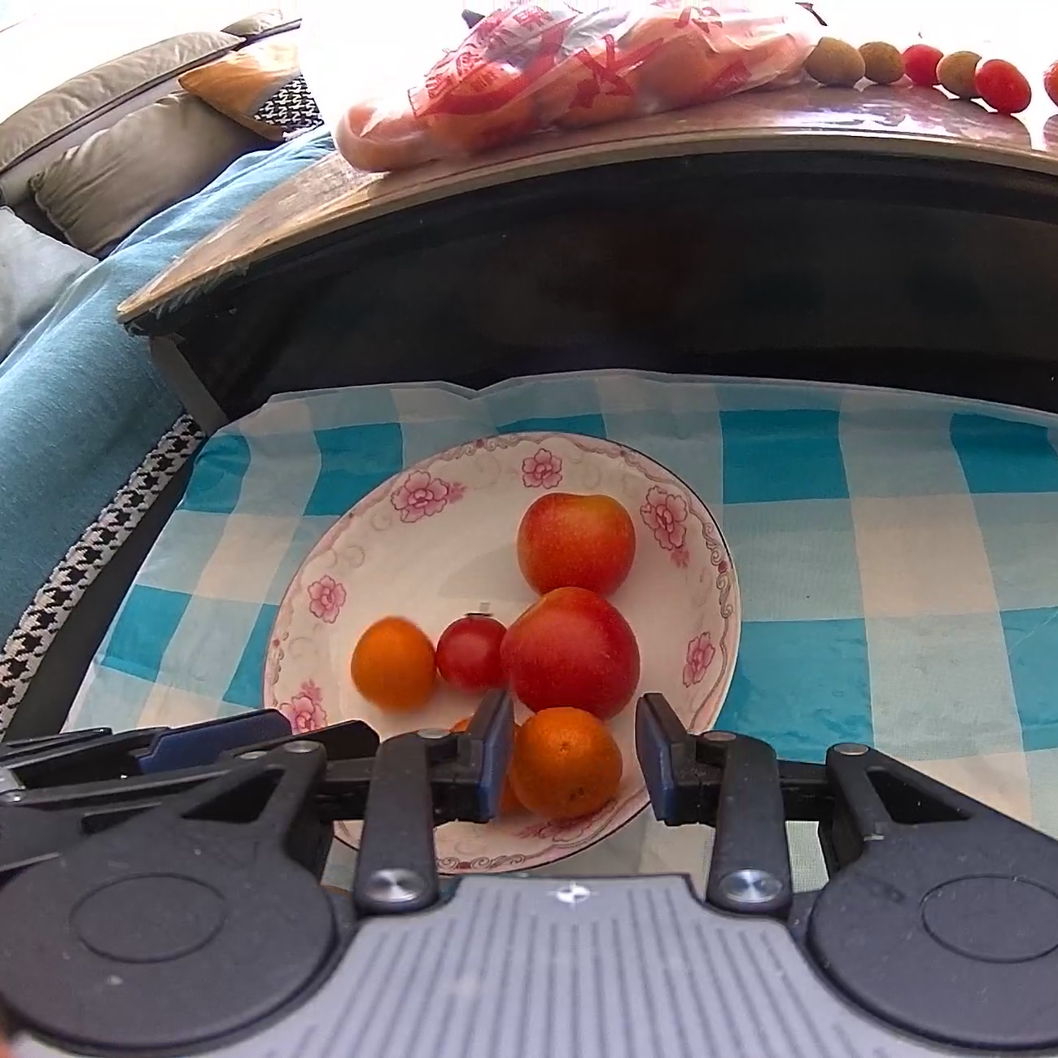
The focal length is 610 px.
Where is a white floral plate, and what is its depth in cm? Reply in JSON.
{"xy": [423, 548], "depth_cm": 27.0}
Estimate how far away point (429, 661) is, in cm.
22.2
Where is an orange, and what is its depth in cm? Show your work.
Location: (391, 666)
Endpoints: (392, 617), (392, 709)
Size in the image = 709 - 617 = 92 px
Actual size ≈ 3.5 cm
Distance from the camera = focal length · actual size / size in the image = 610 · 3.5 / 92 = 23.2 cm
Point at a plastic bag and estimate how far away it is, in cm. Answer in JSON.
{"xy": [540, 63], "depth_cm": 16.3}
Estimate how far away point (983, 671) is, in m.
0.18
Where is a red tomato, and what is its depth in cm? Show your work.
Location: (468, 655)
Endpoints: (468, 692), (471, 614)
Size in the image = √((471 - 468)² + (692 - 614)²) = 78 px
Actual size ≈ 2.9 cm
Distance from the camera = focal length · actual size / size in the image = 610 · 2.9 / 78 = 22.7 cm
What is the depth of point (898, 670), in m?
0.19
